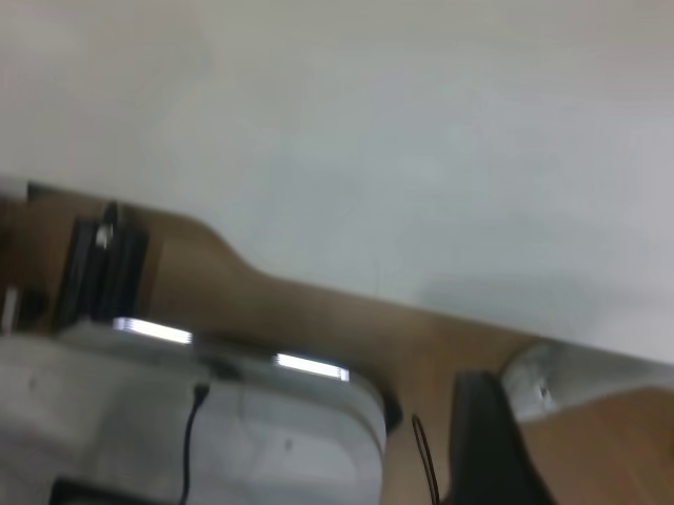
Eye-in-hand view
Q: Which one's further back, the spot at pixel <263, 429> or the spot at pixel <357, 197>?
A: the spot at pixel <263, 429>
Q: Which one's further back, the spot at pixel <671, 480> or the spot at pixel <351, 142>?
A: the spot at pixel <671, 480>
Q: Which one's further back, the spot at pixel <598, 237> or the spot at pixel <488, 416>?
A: the spot at pixel <598, 237>
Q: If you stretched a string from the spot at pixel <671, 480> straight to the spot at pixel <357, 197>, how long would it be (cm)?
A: 70.6 centimetres
